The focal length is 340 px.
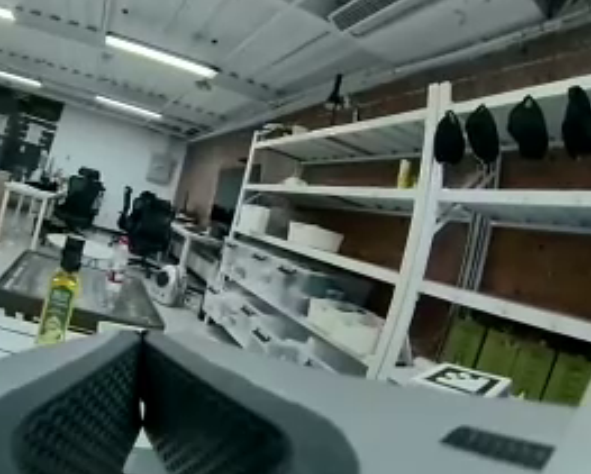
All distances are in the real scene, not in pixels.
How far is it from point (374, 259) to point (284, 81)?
253.6 centimetres

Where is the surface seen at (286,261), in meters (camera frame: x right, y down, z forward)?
(-0.060, 0.175, 2.554)

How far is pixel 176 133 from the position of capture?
4.89 metres

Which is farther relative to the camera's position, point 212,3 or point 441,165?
point 212,3

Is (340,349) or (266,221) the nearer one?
(340,349)

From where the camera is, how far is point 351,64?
3.48 m

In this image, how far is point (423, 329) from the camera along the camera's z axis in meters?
2.27

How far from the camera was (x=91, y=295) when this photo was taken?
1121 millimetres

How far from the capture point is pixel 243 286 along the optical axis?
2907mm

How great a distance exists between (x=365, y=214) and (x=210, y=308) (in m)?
1.58

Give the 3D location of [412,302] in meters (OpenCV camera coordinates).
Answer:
(0.568, 0.313, 1.787)

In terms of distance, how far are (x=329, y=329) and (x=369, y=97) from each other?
6.953 feet

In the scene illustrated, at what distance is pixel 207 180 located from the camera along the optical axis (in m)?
4.96

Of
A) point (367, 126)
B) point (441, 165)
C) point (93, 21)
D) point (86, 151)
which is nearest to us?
point (441, 165)

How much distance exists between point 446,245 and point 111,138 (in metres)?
4.30

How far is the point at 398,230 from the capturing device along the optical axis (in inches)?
108.10

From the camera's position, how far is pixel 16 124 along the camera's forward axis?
135.83 inches

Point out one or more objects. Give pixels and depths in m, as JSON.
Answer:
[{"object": "bottle", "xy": [59, 295], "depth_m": 0.445}]
